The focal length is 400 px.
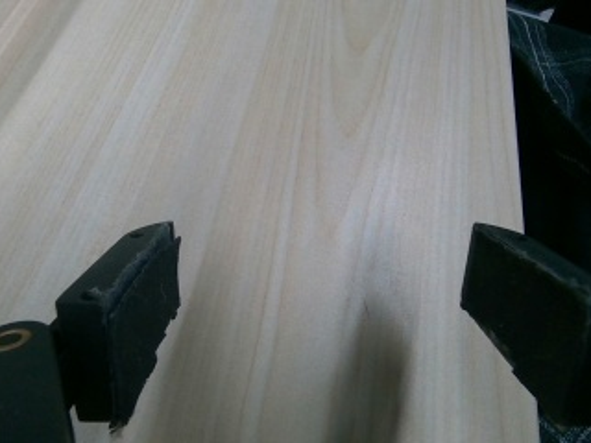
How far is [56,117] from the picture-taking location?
0.13 m

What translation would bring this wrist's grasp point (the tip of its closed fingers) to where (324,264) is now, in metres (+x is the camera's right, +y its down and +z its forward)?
(0.002, 0.006, 0.013)

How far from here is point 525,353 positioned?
0.256 ft

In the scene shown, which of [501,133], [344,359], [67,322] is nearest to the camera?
[67,322]

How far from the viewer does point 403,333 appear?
122 millimetres

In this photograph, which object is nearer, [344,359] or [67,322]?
[67,322]

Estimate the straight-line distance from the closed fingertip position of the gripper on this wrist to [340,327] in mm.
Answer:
25

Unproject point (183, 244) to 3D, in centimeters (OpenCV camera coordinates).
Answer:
(-3.4, 0.7, 12.2)

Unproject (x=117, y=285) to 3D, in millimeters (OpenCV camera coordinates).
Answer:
(-29, 10, 64)

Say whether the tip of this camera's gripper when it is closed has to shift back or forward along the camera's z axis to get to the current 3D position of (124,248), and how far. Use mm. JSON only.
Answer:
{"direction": "back", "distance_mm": 37}

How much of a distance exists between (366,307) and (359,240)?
0.02 metres

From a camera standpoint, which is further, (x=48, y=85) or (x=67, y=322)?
(x=48, y=85)

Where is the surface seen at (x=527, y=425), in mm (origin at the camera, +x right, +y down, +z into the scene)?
(67, 59, 117)

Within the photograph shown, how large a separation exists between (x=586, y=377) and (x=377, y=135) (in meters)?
0.10

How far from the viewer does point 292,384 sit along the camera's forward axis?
111 mm

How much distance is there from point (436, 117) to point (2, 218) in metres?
0.15

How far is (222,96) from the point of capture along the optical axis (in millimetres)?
146

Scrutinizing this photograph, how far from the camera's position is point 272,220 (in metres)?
0.13

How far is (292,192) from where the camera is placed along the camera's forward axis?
135 mm

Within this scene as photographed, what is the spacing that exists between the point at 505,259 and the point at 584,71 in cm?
21.0

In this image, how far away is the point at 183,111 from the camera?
0.14 m

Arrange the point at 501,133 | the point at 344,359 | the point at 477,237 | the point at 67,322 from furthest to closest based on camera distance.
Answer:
the point at 501,133 > the point at 344,359 > the point at 477,237 > the point at 67,322

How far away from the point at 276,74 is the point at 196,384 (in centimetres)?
11.2

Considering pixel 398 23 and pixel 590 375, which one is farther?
pixel 398 23

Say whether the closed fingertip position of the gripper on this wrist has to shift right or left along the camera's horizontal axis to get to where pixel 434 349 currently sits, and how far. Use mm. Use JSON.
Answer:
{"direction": "right", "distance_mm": 35}

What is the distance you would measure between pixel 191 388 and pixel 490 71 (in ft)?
0.56

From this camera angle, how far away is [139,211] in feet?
0.41
